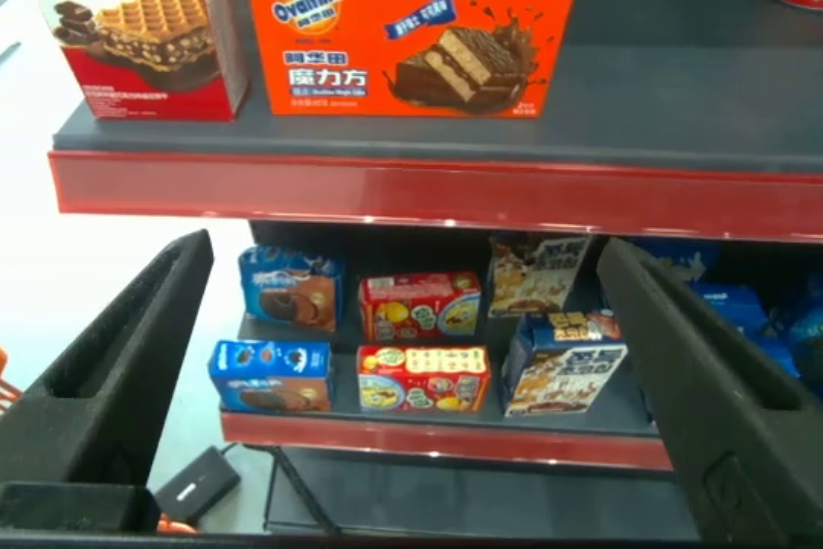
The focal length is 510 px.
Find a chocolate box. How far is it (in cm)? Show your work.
Position in the image: (150, 51)
Edges: (67, 60), (241, 60)
Size in the image = 241 - 67 = 174 px
Actual size: about 10.0 cm
Depth = focal length * actual size / size in the image = 510 * 10.0 / 174 = 29.3 cm
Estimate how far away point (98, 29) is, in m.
0.28
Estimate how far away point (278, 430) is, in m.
0.62
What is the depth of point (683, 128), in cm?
31.1
